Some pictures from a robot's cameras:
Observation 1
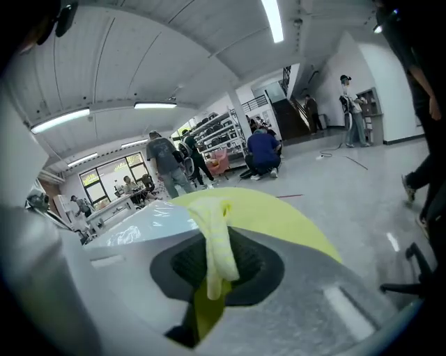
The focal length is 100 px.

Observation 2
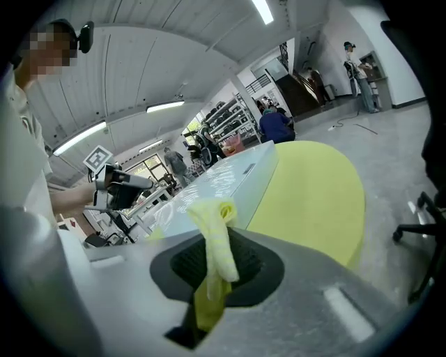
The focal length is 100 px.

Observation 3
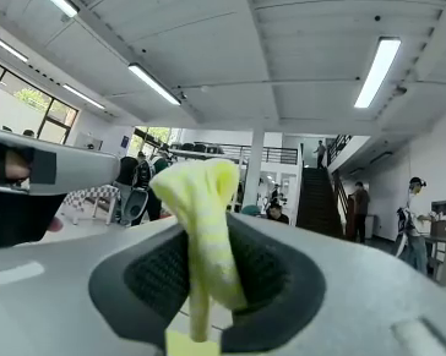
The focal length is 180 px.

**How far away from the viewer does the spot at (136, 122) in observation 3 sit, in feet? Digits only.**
15.3

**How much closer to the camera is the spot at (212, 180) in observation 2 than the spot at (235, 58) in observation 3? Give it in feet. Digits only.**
6.0

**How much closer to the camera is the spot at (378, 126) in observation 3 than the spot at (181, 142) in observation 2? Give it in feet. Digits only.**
9.0

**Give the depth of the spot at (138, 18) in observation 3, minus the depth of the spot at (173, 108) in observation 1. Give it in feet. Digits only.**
-5.2

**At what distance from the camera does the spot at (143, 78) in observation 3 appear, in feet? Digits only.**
7.5

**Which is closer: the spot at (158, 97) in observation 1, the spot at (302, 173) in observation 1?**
spot at (302, 173) in observation 1

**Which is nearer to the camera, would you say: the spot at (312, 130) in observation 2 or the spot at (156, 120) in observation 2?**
spot at (312, 130) in observation 2

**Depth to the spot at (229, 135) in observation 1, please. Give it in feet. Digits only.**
10.5

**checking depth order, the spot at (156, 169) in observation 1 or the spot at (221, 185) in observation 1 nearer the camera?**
spot at (156, 169) in observation 1

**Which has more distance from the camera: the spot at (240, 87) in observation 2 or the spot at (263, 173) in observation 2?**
spot at (240, 87) in observation 2

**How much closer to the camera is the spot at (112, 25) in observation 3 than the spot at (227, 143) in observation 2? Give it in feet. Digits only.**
6.0

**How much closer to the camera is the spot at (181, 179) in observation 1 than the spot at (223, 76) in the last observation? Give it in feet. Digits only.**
2.1

